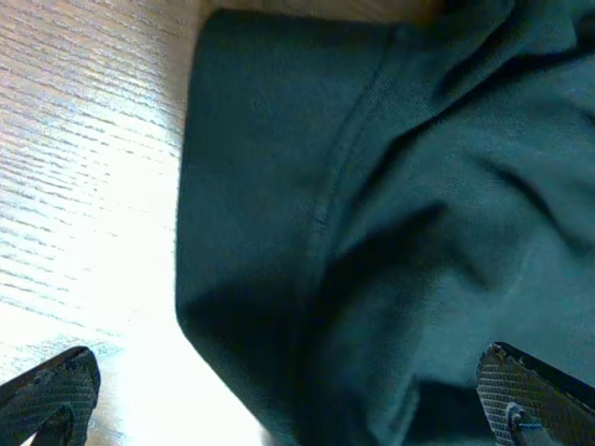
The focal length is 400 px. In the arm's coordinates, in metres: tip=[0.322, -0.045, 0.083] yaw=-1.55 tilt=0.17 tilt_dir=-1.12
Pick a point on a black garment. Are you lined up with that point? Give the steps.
Black garment: pixel (460, 186)
Spot straight below the gripper: (254, 216)
Error right in the image ≈ 0.098 m
Error up in the image ≈ 0.012 m
Image right, in the arm's axes = (cos(yaw), sin(yaw)) = (cos(-1.55), sin(-1.55)) = (0.021, -1.000)
Image up, in the arm's axes = (-sin(yaw), cos(yaw)) = (1.000, 0.021)
Move = error right * image right + error up * image up = 0.098 * (0.021, -1.000) + 0.012 * (1.000, 0.021) = (0.014, -0.098) m
New position = tip + move = (0.322, -0.045) + (0.014, -0.098) = (0.336, -0.143) m
Length of the move = sqrt(0.014^2 + (-0.098)^2) = 0.099 m
Lined up (within 0.02 m)? 0.099 >= 0.02, so no
